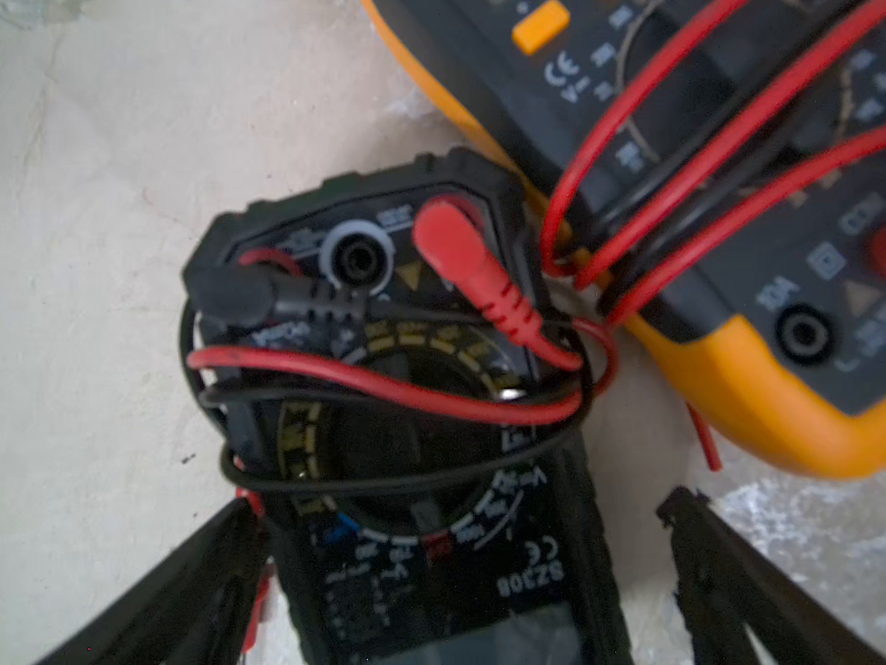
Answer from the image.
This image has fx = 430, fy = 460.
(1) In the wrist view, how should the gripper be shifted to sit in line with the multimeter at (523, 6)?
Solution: Right 1.0 cm; up 9.5 cm
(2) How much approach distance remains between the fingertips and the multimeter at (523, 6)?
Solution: 2.8 cm
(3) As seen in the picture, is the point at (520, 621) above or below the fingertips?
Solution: Below
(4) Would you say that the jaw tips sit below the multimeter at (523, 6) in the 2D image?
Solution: Yes
